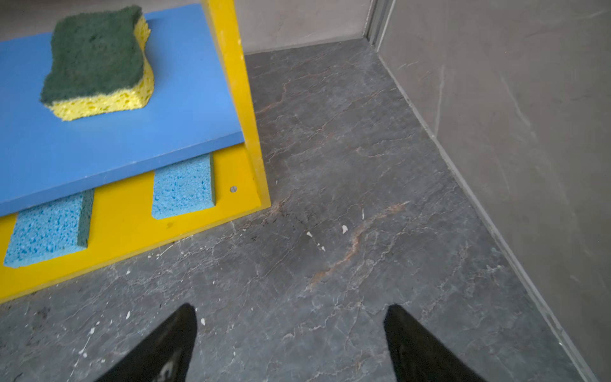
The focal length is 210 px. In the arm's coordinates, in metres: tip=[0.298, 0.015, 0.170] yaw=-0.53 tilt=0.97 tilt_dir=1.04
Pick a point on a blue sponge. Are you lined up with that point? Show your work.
Blue sponge: at (183, 188)
Going straight down, the gripper lands at: (295, 316)
Error right in the picture: about -0.146 m
Error up in the picture: about 0.135 m
Picture right, in the arm's axes = (cos(yaw), sin(yaw)) = (cos(-0.53), sin(-0.53)) = (0.863, -0.506)
Picture up, in the arm's axes = (-sin(yaw), cos(yaw)) = (0.506, 0.863)
Move = error right * picture right + error up * picture up = -0.146 * (0.863, -0.506) + 0.135 * (0.506, 0.863) = (-0.058, 0.190) m
Goal = tip + move = (0.298, 0.015) + (-0.058, 0.190) = (0.240, 0.205) m
Length of the move = sqrt((-0.058)^2 + 0.190^2) = 0.199 m
Lined up (within 0.02 m)? 0.199 >= 0.02, so no
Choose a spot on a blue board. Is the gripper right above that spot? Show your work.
Blue board: at (60, 158)
Going straight down, the gripper lands at: (295, 316)
Error right in the picture: about -0.172 m
Error up in the picture: about 0.093 m
Picture right, in the arm's axes = (cos(yaw), sin(yaw)) = (cos(-0.53), sin(-0.53)) = (0.863, -0.506)
Picture up, in the arm's axes = (-sin(yaw), cos(yaw)) = (0.506, 0.863)
Move = error right * picture right + error up * picture up = -0.172 * (0.863, -0.506) + 0.093 * (0.506, 0.863) = (-0.101, 0.167) m
Goal = tip + move = (0.298, 0.015) + (-0.101, 0.167) = (0.197, 0.182) m
Length of the move = sqrt((-0.101)^2 + 0.167^2) = 0.195 m
Lined up (within 0.02 m)? 0.195 >= 0.02, so no
